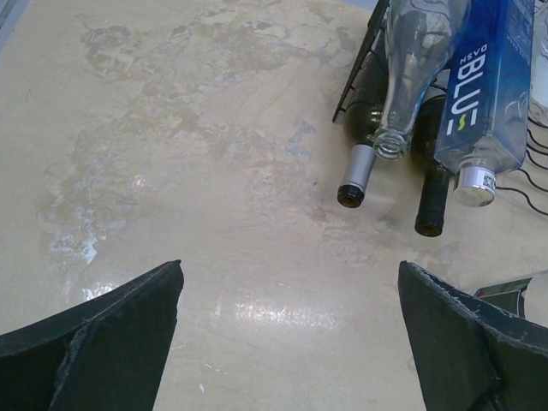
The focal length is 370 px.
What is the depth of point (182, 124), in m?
0.435
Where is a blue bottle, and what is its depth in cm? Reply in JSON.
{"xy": [481, 136], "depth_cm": 30.9}
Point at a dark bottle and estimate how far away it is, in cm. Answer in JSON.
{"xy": [363, 115], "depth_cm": 41.9}
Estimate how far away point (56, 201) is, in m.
0.370
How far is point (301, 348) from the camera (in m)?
0.382
